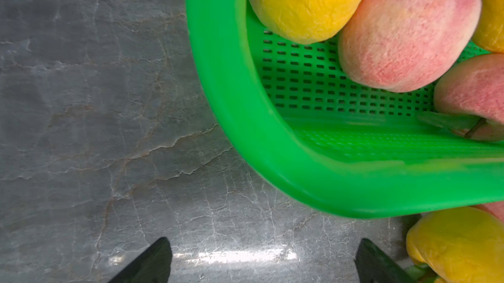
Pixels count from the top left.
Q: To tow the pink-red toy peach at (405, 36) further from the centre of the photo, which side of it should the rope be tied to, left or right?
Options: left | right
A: right
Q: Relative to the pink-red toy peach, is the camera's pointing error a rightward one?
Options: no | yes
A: no
